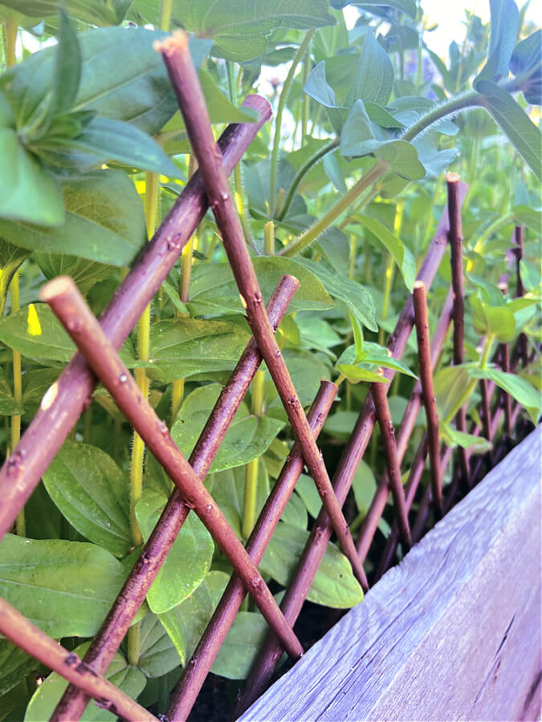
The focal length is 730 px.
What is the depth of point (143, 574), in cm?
31.1
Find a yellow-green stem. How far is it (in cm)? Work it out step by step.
Pixel: (254, 464)
Edge pixels: (247, 537), (258, 371)
Apparent size = √((258 − 247)² + (537 − 371)²) = 166 px
Physical size ≈ 9.8 cm
Distance from the camera = focal length × physical size / apparent size = 730 × 9.8 / 166 = 43.1 cm
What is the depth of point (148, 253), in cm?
27.6
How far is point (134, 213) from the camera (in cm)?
28.1
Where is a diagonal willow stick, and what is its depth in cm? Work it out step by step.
Pixel: (247, 271)
Edge pixels: (167, 38), (364, 584)
Apparent size = √((364 − 167)² + (584 − 38)²) = 580 px
Physical size ≈ 23.4 cm
Distance from the camera = focal length × physical size / apparent size = 730 × 23.4 / 580 = 29.5 cm
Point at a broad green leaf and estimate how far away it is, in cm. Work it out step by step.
Pixel: (106, 148)
Edge pixels: (32, 143), (178, 168)
Apparent size = √((178 − 32)² + (168 − 143)²) = 148 px
Physical size ≈ 5.1 cm
Distance from the camera = focal length × physical size / apparent size = 730 × 5.1 / 148 = 25.2 cm
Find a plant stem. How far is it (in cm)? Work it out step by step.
Pixel: (280, 119)
Edge pixels: (272, 213), (309, 30)
Apparent size = √((309 − 272)² + (213 − 30)²) = 187 px
Physical size ≈ 11.7 cm
Distance from the camera = focal length × physical size / apparent size = 730 × 11.7 / 187 = 45.7 cm
